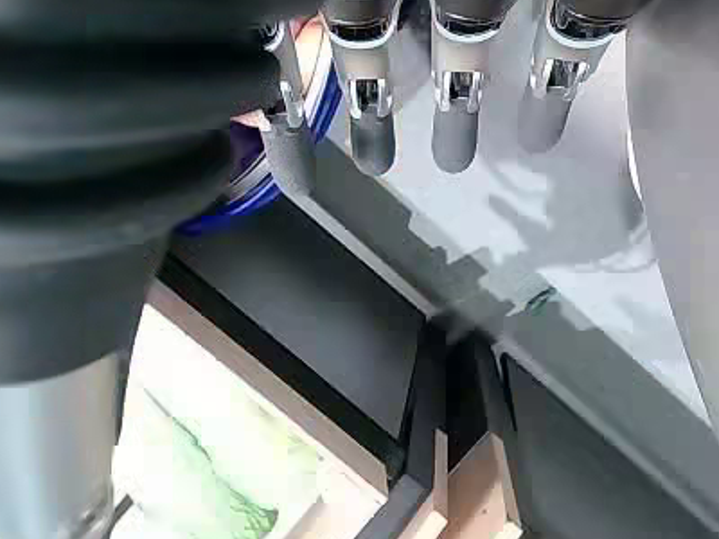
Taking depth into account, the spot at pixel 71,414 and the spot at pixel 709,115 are 114 mm apart.
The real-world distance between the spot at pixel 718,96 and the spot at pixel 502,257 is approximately 648 mm.
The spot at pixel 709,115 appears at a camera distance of 105 mm.
